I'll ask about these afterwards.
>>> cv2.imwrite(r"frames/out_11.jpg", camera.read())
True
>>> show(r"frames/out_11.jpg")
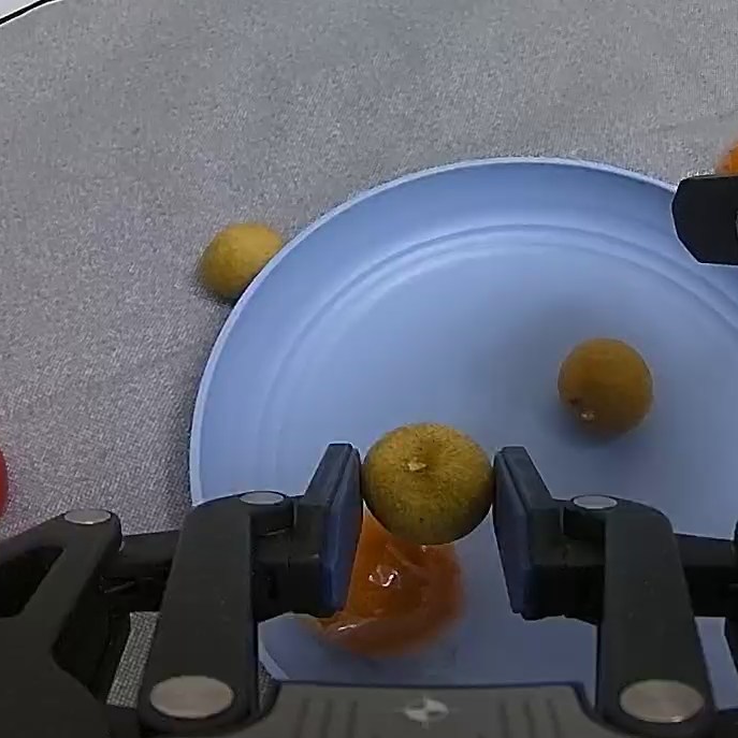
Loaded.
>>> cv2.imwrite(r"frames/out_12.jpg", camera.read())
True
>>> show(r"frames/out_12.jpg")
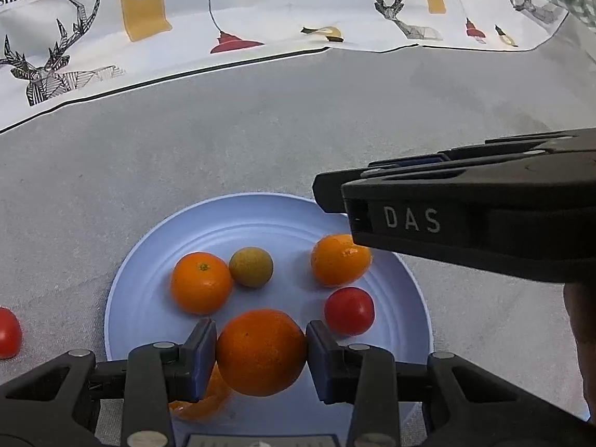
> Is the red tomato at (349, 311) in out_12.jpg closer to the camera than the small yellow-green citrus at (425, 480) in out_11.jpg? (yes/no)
no
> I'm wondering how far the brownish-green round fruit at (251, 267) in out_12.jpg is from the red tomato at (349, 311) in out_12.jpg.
about 6.8 cm
